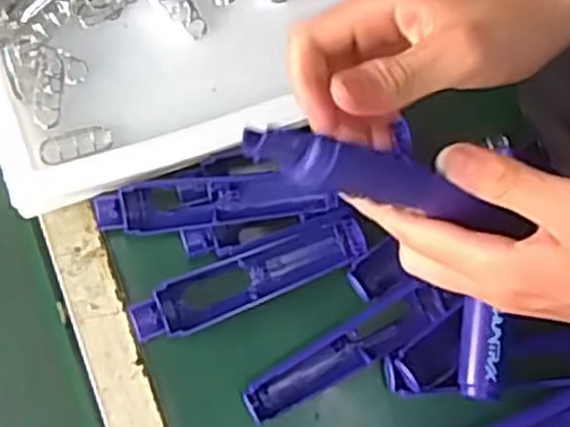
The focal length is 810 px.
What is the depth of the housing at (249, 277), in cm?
58.7
